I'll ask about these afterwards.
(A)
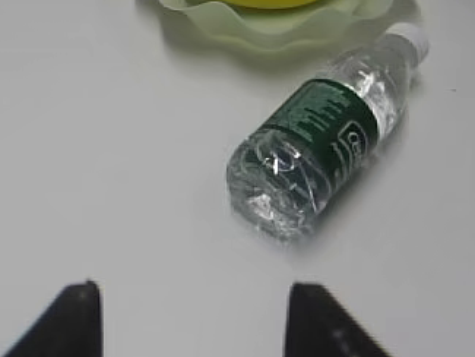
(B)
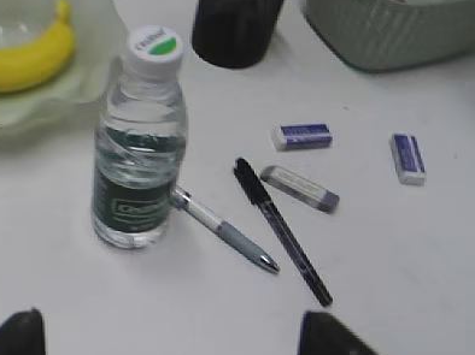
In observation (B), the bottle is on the left.
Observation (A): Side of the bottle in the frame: right.
